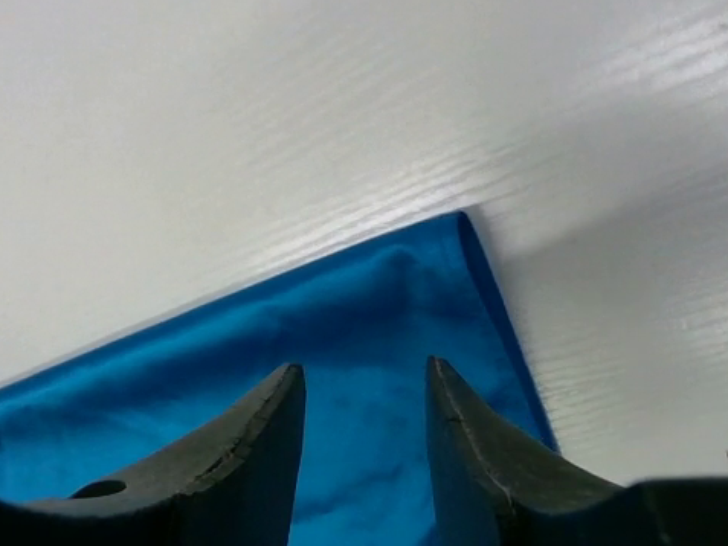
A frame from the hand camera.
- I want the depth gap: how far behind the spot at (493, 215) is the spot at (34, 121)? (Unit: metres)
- 0.078 metres
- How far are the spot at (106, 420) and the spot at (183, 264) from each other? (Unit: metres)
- 0.094 metres
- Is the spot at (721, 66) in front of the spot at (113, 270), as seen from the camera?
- Yes
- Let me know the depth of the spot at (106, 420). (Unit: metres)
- 0.287 metres
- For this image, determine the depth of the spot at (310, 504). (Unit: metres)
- 0.250 metres
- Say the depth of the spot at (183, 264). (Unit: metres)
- 0.253 metres
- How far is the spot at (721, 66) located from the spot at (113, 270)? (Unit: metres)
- 0.241 metres
